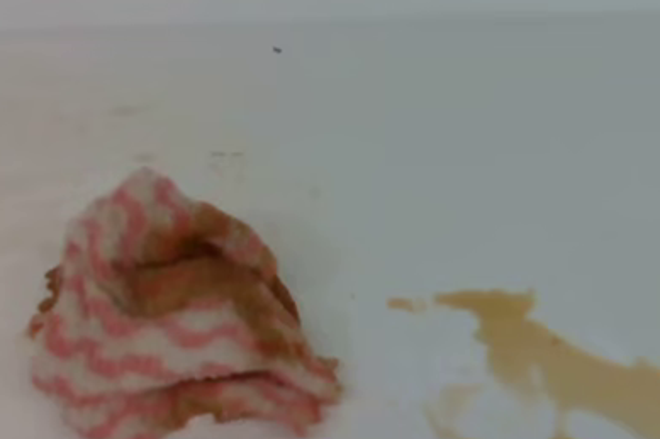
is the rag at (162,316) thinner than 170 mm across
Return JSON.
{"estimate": true}

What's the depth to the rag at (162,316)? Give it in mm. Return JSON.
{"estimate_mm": 363}

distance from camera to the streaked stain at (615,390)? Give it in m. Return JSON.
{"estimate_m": 0.412}

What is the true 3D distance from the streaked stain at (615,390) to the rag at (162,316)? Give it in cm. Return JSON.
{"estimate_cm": 17.6}

